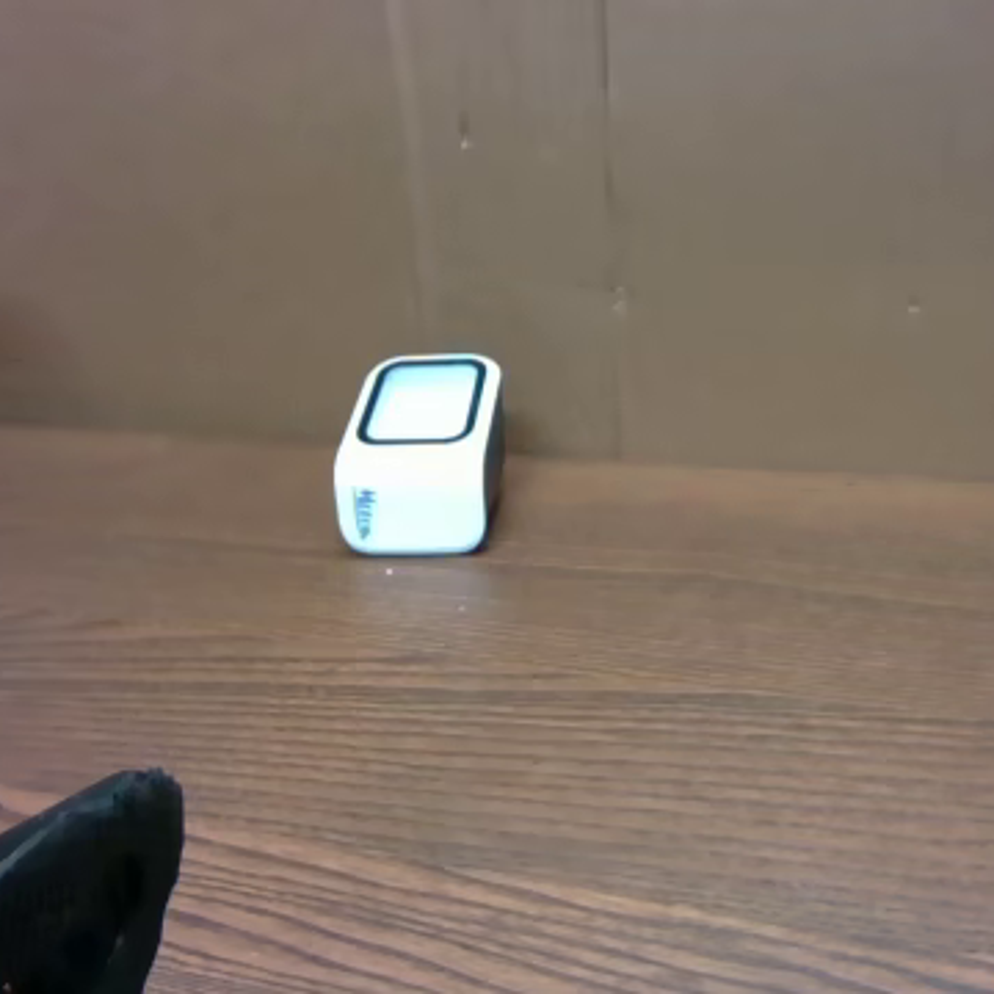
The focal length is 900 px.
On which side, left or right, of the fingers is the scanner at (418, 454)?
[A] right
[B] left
[B] left
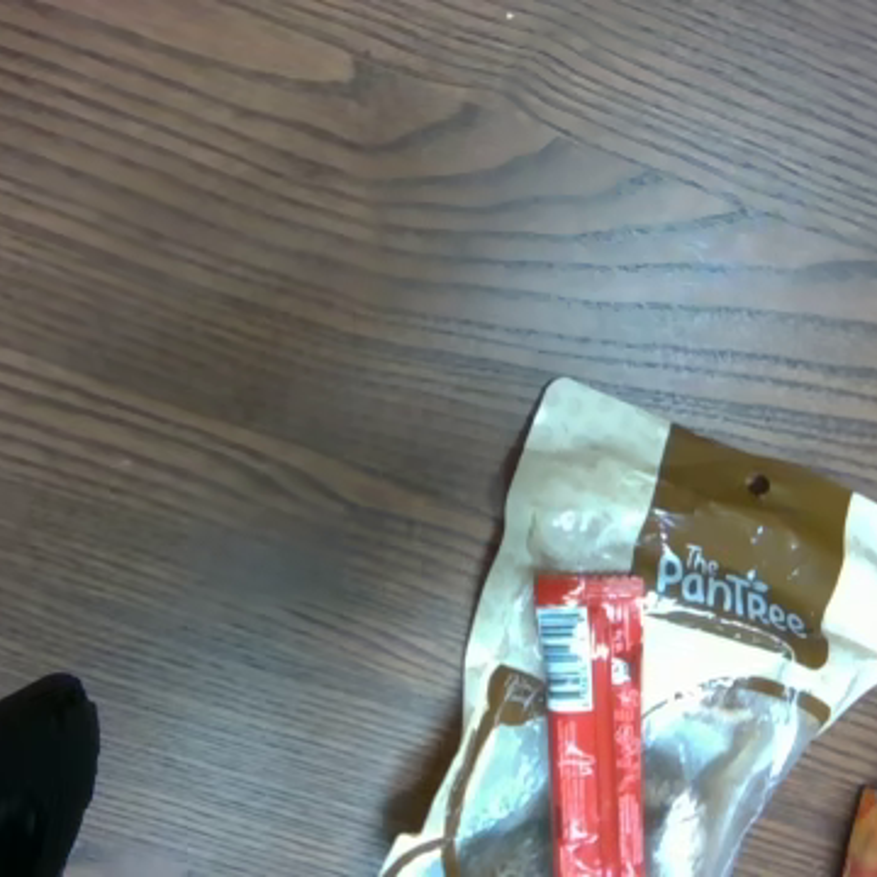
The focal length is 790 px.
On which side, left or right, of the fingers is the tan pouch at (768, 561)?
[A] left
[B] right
[B] right
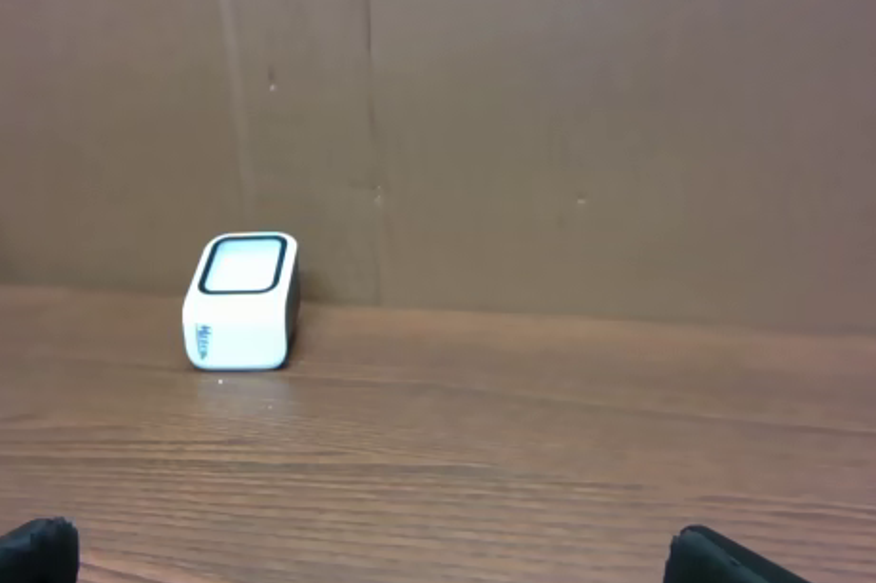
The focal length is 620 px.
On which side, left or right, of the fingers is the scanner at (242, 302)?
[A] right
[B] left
[B] left
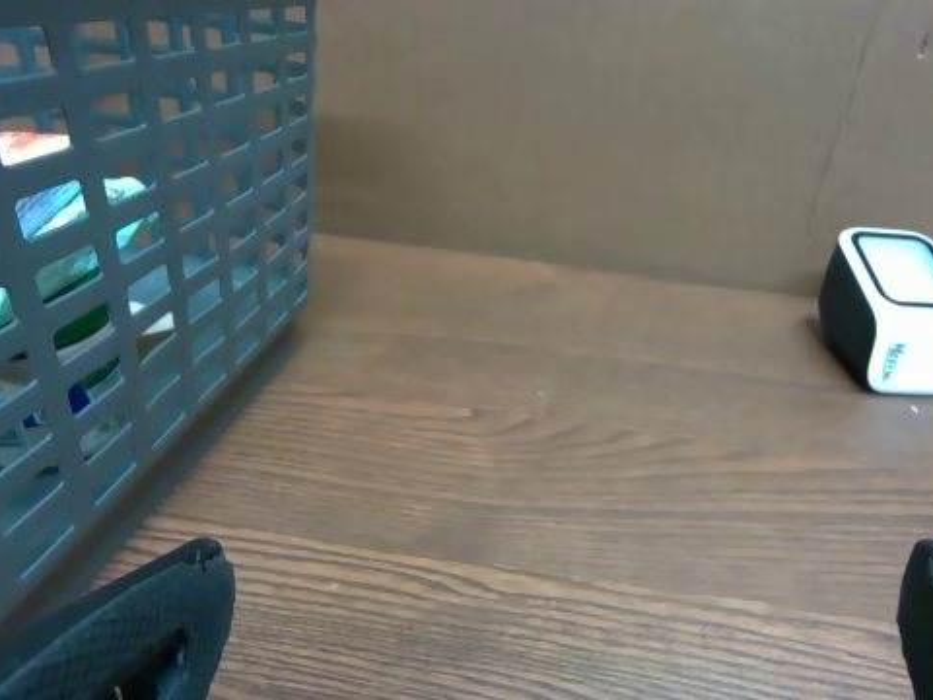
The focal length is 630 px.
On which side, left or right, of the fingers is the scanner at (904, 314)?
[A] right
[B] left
[A] right
